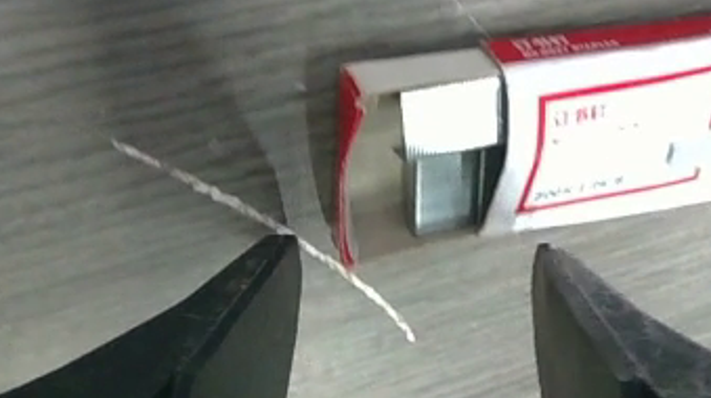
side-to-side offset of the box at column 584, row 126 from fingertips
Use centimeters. right 3.1
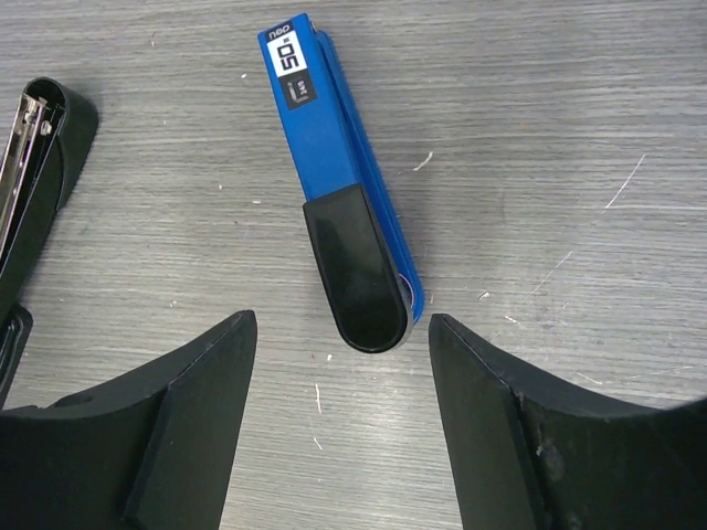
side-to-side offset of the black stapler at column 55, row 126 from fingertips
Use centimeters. left 15.1
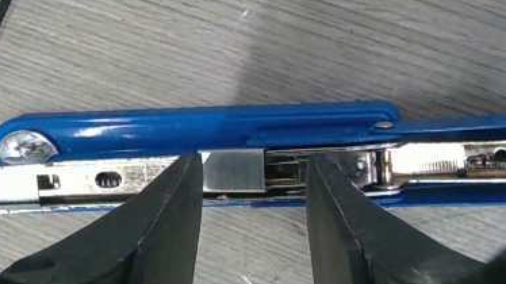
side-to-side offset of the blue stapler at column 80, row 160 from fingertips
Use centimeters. left 5.8
